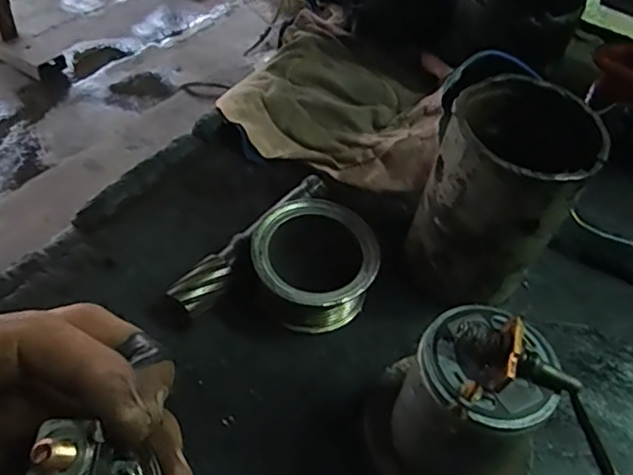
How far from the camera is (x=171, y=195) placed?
338mm

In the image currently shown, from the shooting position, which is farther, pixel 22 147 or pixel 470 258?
pixel 22 147

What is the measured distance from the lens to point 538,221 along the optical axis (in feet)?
0.837

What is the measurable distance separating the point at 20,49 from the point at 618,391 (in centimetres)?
262.3

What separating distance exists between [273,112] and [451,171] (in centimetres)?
16.8

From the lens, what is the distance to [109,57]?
245.1 cm

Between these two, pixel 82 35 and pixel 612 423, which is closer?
pixel 612 423

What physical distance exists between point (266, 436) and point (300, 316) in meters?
0.064

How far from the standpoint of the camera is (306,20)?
434 mm

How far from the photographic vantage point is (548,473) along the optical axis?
0.263 meters

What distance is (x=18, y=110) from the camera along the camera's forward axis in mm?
2150

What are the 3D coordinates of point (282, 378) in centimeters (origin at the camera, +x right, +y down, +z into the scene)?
(-1.7, 7.0, 28.3)

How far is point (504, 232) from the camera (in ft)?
0.858

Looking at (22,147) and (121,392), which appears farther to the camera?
(22,147)

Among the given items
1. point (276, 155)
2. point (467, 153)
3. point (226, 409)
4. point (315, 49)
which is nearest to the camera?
point (467, 153)

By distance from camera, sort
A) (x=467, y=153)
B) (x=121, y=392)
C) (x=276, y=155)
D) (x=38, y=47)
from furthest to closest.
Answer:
1. (x=38, y=47)
2. (x=276, y=155)
3. (x=467, y=153)
4. (x=121, y=392)

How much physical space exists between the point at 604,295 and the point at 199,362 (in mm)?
230

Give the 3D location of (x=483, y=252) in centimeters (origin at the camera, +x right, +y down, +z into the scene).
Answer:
(8.0, 0.7, 27.4)

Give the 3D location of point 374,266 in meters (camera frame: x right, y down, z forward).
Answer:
(0.029, 0.015, 0.286)

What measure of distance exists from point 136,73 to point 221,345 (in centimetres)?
232.0

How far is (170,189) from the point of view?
13.39 inches

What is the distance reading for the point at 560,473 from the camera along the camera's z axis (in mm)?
264

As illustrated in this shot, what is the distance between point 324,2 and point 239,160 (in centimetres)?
19.6
